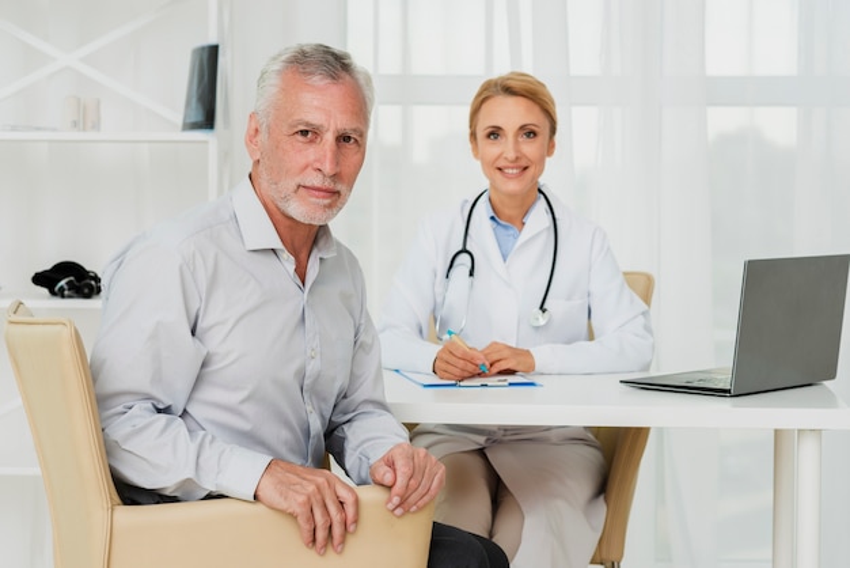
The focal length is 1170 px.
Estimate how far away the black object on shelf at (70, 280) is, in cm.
299.4
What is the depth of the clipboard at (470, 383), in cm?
209.0
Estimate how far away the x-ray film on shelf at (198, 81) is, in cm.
291.6
